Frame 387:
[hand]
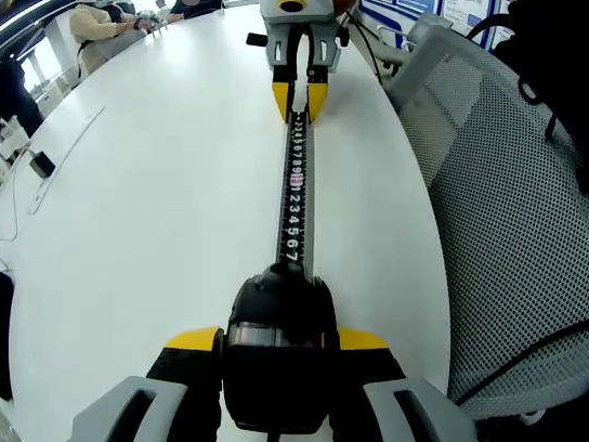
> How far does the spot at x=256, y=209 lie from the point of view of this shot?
Seen from the camera, the spot at x=256, y=209 lies at a depth of 0.201 metres.
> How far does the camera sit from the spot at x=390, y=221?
The spot at x=390, y=221 appears at a camera distance of 0.196 metres.
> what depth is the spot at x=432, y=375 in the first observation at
The distance between the lens and the spot at x=432, y=375 in the first observation is 0.128 metres.
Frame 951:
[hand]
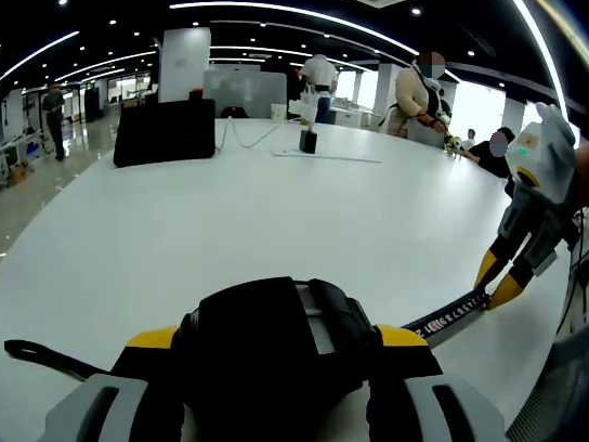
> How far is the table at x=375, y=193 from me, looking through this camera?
The distance between the lens and the table at x=375, y=193 is 0.398 metres.
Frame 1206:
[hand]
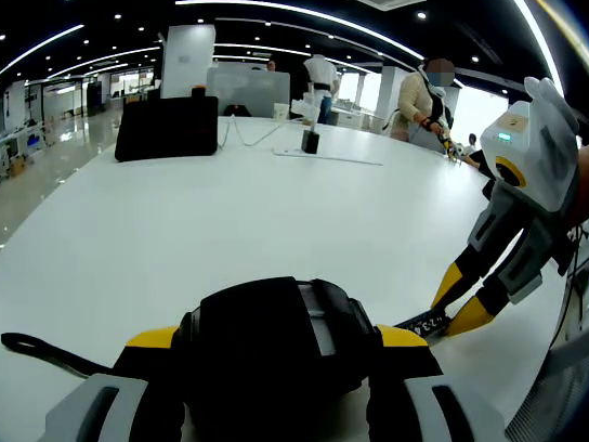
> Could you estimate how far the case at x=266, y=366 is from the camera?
The camera depth at the case at x=266, y=366 is 0.062 metres.
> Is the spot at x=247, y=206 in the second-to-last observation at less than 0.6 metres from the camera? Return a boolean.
True
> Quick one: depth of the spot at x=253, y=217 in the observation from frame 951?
In camera coordinates, the spot at x=253, y=217 in the observation from frame 951 has a depth of 0.279 metres.
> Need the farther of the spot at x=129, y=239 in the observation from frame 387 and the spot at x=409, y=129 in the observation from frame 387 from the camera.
Comparing the spot at x=409, y=129 in the observation from frame 387 and the spot at x=129, y=239 in the observation from frame 387, the more distant object is the spot at x=409, y=129 in the observation from frame 387.
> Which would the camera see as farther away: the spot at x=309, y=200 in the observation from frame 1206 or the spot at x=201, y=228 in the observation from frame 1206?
Of the spot at x=309, y=200 in the observation from frame 1206 and the spot at x=201, y=228 in the observation from frame 1206, the more remote from the camera is the spot at x=309, y=200 in the observation from frame 1206.
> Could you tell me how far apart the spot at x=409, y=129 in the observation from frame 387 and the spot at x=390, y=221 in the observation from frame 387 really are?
The Euclidean distance from the spot at x=409, y=129 in the observation from frame 387 to the spot at x=390, y=221 in the observation from frame 387 measures 0.185 metres.
